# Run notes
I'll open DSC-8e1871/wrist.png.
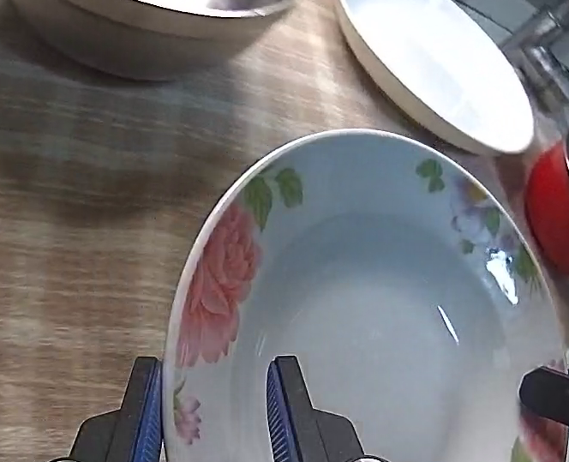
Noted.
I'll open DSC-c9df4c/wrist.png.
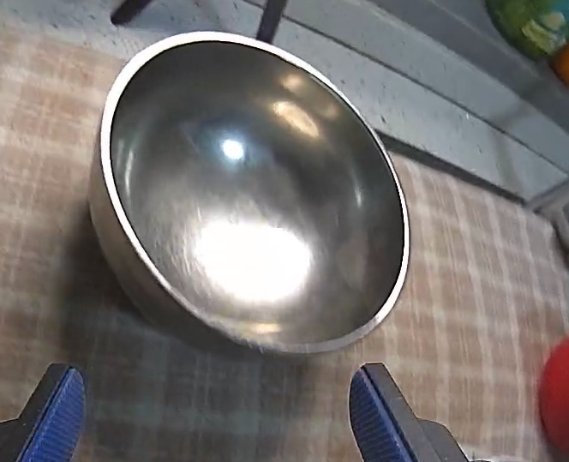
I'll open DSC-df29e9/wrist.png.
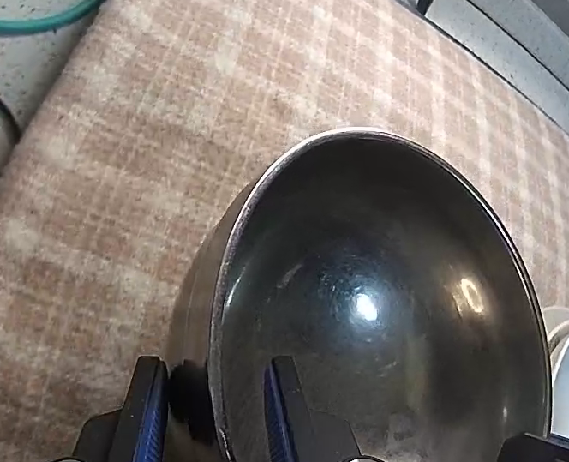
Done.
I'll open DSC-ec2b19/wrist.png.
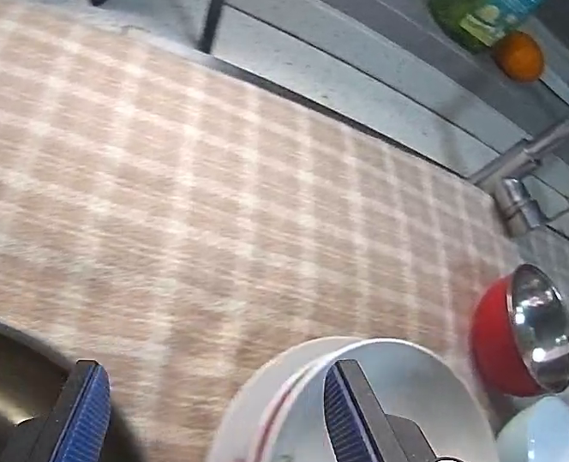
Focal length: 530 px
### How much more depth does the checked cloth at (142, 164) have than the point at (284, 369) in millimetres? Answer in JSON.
{"estimate_mm": 44}

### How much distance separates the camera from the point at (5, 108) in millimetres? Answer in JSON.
{"estimate_mm": 274}

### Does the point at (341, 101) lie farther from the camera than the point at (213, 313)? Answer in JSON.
{"estimate": true}

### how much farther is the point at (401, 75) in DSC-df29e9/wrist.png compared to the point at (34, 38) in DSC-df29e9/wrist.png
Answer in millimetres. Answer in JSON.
{"estimate_mm": 95}

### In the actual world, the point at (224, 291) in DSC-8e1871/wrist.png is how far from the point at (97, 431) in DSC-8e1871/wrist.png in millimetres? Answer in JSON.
{"estimate_mm": 56}

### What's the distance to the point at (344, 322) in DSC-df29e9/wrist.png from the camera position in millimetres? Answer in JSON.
{"estimate_mm": 179}

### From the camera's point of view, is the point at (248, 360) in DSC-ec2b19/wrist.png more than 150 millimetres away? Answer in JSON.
{"estimate": true}

